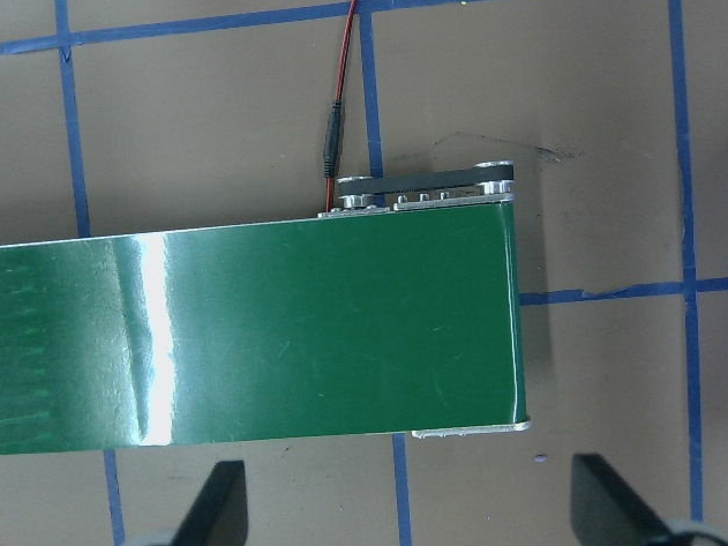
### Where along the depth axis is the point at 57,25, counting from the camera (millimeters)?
Roughly 425 mm.

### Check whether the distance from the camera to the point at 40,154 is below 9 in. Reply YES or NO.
NO.

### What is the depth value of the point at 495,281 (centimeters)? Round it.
Roughly 36 cm.

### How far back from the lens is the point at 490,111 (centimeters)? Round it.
Roughly 41 cm.

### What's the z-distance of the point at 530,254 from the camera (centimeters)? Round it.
Roughly 42 cm.

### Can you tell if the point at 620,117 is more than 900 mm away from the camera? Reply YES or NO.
NO.

